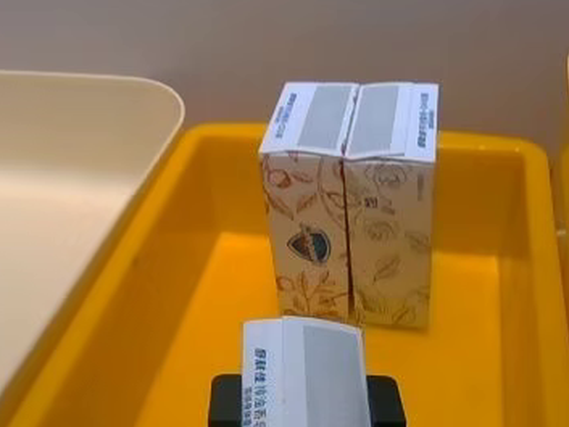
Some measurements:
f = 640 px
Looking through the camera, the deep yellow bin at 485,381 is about 28.6 cm away.
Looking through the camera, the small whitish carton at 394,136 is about 25.1 cm away.
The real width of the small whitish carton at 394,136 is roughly 3.4 cm.
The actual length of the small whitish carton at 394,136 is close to 11.2 cm.
